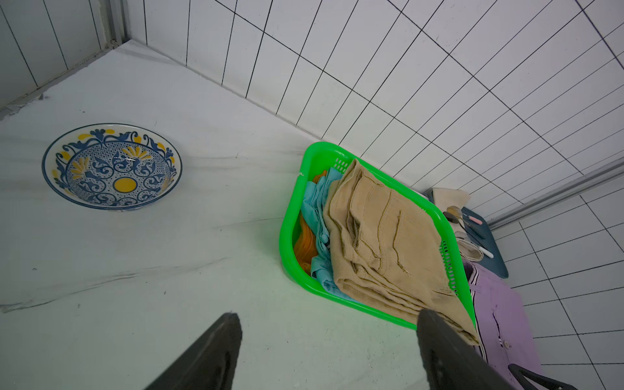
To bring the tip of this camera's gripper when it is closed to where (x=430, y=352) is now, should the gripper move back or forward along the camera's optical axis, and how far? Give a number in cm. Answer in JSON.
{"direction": "back", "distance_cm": 2.4}

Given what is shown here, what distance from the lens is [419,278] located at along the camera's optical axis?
0.363 metres

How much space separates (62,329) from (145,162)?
20.3 centimetres

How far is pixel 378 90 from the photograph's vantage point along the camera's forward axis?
1.575 ft

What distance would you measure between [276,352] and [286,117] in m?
0.457

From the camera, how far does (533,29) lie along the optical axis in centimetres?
39.3

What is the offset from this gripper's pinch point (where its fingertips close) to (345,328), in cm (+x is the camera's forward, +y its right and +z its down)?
(27.0, 4.7, 15.9)

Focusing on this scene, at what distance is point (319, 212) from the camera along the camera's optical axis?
366 millimetres

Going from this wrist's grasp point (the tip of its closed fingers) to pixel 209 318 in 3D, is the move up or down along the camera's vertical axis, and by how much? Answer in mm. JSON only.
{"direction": "down", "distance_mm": 97}

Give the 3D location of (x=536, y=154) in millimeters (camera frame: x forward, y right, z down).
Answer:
(597, 599, -104)

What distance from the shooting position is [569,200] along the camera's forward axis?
65.0cm

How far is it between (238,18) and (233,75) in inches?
4.05

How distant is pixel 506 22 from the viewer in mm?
385

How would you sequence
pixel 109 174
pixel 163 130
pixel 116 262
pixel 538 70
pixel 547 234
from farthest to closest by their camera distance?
pixel 547 234 → pixel 538 70 → pixel 163 130 → pixel 109 174 → pixel 116 262

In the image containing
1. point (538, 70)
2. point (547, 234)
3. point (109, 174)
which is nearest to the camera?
point (109, 174)

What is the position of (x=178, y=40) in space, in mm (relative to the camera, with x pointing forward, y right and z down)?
(447, -286, -296)

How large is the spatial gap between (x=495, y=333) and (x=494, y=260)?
0.896ft

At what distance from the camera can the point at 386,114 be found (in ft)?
1.721

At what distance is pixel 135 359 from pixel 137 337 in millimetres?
20

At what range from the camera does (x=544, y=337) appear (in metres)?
0.604

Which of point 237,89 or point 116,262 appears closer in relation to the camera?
point 116,262

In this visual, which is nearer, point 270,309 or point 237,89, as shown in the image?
point 270,309

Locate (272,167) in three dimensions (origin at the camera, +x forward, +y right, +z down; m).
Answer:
(0.456, -0.094, -0.052)

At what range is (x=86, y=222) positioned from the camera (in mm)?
265

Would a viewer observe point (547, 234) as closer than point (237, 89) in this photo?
No

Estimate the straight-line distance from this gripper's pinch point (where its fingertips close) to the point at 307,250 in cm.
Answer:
24.5

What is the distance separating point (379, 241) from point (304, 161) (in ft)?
0.571
